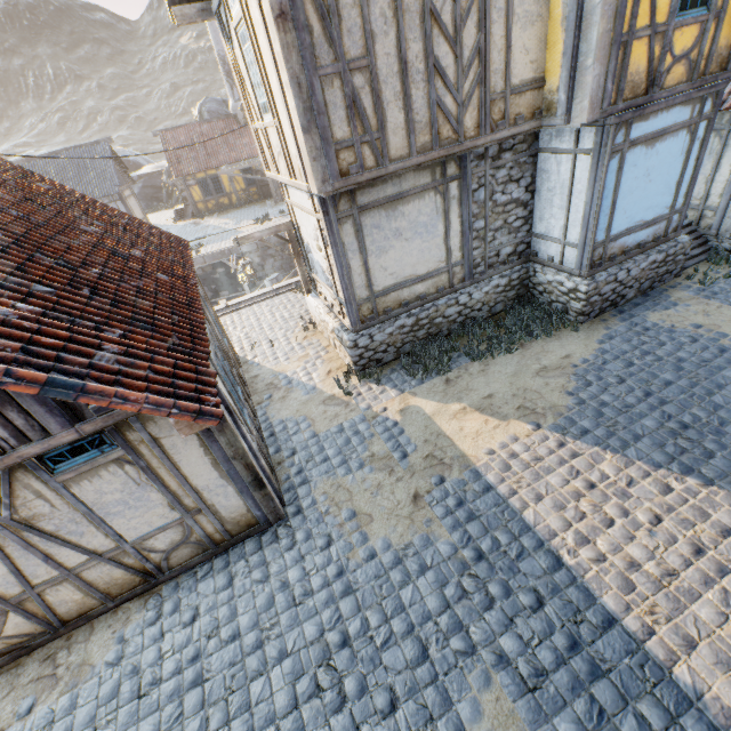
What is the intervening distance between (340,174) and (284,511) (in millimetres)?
5525

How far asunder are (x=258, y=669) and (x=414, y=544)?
2.39m

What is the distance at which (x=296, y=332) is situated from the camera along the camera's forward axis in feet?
35.1

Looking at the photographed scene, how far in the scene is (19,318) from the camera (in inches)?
127

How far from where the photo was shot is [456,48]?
5621 millimetres

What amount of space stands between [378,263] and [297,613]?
612 cm

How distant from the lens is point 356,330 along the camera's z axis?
26.5 ft

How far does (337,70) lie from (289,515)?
21.9ft

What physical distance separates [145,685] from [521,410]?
6724mm

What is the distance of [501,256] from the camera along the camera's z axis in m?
8.82

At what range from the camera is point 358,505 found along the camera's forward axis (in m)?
5.82

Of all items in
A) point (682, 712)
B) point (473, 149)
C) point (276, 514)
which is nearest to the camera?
point (682, 712)

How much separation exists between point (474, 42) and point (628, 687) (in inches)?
337

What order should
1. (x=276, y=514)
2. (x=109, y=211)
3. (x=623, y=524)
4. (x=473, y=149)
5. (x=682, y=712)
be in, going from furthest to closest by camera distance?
(x=109, y=211) → (x=473, y=149) → (x=276, y=514) → (x=623, y=524) → (x=682, y=712)

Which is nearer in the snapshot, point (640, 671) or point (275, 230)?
point (640, 671)

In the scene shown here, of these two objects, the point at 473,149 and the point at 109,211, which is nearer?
the point at 473,149

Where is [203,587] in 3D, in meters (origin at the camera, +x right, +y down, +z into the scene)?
(-2.32, 3.20, 5.26)

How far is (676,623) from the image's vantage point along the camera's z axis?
395cm

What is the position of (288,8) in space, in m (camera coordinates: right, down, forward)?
(-0.98, -4.54, 4.65)

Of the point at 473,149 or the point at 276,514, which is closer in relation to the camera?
the point at 276,514

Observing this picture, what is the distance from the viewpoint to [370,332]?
807 centimetres

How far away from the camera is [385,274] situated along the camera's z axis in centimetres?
772

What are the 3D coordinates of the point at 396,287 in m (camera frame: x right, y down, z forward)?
(0.68, -1.70, 7.95)
